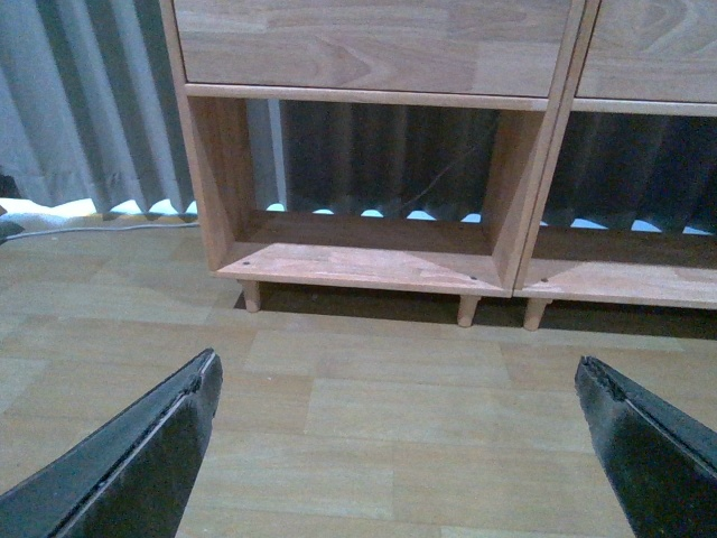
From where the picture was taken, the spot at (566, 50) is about 62 cm away.
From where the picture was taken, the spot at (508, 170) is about 86 cm away.
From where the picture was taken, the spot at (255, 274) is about 90 cm away.
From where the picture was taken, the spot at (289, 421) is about 74 cm away.
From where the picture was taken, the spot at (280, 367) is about 85 cm away.
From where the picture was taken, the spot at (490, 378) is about 84 cm away.
